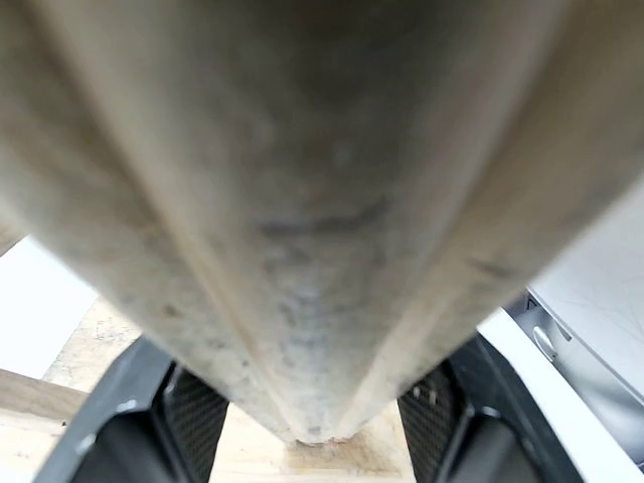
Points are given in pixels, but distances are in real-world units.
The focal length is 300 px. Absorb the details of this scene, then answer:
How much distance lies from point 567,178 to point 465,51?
1.6 centimetres

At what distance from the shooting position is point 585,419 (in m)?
0.169

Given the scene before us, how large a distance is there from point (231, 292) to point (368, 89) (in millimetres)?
29

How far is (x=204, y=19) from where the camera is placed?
0.022 m

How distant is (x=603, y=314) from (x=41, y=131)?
20.9 cm

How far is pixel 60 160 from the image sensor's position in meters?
0.028

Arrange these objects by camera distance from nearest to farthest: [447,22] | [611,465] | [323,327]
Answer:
1. [447,22]
2. [323,327]
3. [611,465]

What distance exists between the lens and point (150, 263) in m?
0.037

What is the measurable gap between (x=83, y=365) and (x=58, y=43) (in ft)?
0.741

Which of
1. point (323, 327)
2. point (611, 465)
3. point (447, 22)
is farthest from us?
point (611, 465)

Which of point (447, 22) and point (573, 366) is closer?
point (447, 22)

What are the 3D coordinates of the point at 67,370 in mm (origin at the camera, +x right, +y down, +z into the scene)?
(-155, 70, 186)

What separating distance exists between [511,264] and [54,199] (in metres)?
0.051

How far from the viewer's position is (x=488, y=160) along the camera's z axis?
0.095ft

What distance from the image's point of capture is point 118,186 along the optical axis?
0.099ft

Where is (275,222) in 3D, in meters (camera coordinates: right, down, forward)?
(-0.005, -0.004, 0.032)

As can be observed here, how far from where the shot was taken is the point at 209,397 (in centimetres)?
6.8

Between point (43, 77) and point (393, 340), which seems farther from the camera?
point (393, 340)

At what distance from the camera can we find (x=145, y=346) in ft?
0.198

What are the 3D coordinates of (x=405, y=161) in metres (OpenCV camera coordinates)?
(0.008, -0.009, 0.028)

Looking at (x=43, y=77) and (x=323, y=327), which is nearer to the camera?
(x=43, y=77)

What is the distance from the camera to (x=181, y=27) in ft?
0.074

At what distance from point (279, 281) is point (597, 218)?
0.120 feet
